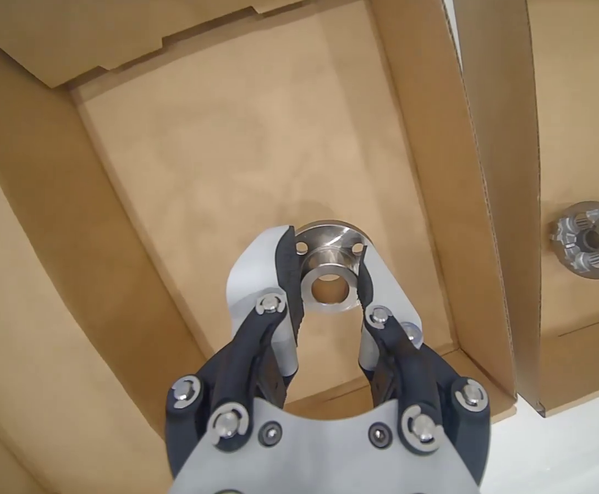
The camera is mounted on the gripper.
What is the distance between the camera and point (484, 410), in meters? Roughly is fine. about 0.06 m
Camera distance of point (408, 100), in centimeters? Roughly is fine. about 16 cm
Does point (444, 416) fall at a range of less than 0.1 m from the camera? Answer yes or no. yes
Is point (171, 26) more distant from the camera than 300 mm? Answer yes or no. no
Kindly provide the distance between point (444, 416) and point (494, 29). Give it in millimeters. about 200 mm
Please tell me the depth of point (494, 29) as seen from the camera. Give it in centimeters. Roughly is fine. about 14 cm
